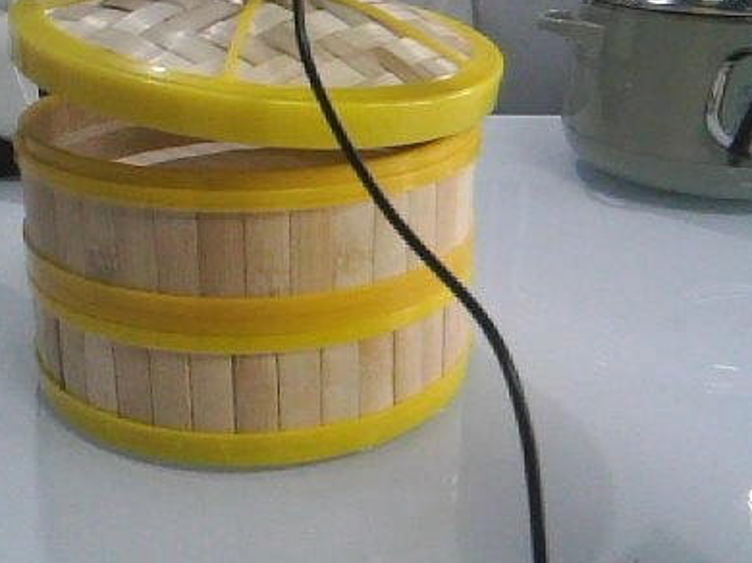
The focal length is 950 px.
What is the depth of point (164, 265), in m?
0.37
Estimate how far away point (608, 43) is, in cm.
69.7
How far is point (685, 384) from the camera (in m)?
0.47
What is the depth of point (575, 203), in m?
0.72
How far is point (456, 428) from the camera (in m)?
0.43
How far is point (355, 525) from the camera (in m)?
0.37
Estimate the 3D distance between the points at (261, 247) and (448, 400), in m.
0.14
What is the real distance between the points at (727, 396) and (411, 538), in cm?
19.3
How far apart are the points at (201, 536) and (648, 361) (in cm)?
25.8
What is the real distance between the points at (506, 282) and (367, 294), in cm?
22.1
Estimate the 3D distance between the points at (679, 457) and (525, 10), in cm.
79.0
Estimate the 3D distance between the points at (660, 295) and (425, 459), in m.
0.23
